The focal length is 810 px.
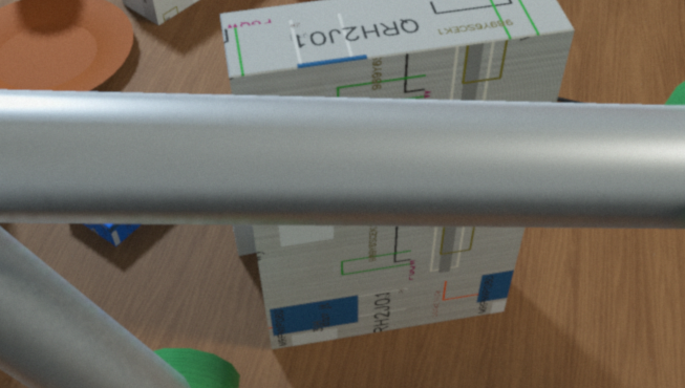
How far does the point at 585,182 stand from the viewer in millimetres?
299

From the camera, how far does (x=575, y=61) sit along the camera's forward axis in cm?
88.7

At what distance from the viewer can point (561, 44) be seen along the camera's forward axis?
0.467m

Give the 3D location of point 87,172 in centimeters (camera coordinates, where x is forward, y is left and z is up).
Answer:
(27.7, 8.8, 0.7)

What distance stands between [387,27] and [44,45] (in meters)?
0.585

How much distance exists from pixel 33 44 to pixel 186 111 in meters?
0.710

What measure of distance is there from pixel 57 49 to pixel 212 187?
0.703 m

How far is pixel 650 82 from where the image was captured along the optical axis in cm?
86.3

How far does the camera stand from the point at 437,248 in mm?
594

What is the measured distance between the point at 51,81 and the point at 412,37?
0.548 m

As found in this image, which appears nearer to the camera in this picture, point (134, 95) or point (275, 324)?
point (134, 95)

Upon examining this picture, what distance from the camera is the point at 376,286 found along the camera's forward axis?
61.7 cm

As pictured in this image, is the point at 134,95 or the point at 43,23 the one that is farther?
the point at 43,23

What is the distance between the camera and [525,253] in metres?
0.719

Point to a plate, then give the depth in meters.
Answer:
[47,44], 0.916 meters

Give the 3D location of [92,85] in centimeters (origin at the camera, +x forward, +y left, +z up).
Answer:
(85.1, 26.4, 11.5)

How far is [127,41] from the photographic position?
0.899 m
